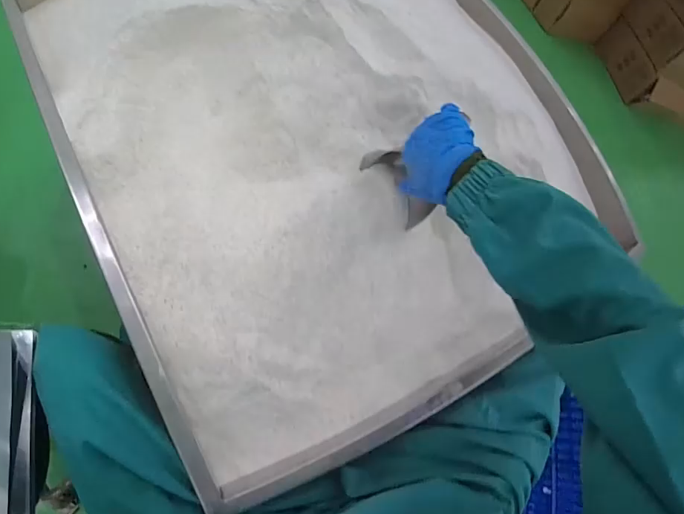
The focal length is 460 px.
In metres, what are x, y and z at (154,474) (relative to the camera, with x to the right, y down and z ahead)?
(-0.168, 0.204, 0.367)

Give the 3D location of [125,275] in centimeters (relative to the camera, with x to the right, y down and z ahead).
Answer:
(-21.1, 1.6, 41.4)

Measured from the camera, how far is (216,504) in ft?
1.209

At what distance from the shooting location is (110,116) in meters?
0.480

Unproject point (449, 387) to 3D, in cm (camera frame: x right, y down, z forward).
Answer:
(12.1, 13.2, 46.9)

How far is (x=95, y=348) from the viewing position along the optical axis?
1.303 feet

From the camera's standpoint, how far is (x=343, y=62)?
0.564 meters

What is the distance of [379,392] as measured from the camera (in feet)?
1.732

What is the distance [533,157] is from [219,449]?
570 millimetres

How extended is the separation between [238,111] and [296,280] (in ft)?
0.759

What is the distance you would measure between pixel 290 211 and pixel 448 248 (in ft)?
0.786

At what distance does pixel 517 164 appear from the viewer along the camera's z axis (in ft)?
2.042

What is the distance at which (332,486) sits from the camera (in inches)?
17.47

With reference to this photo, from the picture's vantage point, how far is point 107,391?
38.0 cm

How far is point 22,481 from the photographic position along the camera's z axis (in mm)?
359
